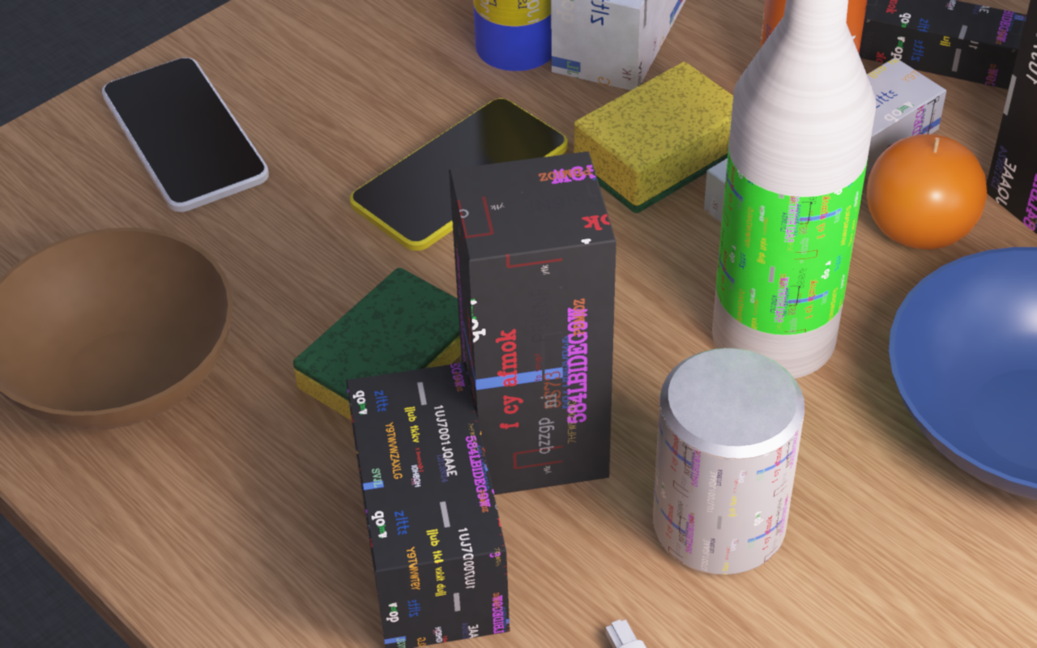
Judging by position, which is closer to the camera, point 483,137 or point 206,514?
point 206,514

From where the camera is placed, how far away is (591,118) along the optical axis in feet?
3.782

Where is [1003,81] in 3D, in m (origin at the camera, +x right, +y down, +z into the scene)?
(0.339, -0.170, 1.220)

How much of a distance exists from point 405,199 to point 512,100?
0.428ft

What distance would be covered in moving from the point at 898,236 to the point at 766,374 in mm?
235

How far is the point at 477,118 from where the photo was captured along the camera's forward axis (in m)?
1.202

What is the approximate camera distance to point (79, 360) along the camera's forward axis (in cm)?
106.3

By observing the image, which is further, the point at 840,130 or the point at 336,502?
the point at 336,502

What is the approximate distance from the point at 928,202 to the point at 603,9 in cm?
26.7

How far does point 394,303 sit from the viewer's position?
106.2 cm

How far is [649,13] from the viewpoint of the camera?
120.5 cm

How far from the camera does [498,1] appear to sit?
1207 mm

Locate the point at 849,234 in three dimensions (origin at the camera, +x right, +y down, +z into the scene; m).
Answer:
(0.186, -0.050, 0.979)

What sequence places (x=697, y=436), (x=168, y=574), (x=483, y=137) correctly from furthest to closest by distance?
1. (x=483, y=137)
2. (x=168, y=574)
3. (x=697, y=436)

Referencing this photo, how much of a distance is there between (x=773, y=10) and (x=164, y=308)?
0.436 metres

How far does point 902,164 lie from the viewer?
1.080 m

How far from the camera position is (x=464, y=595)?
2.942ft
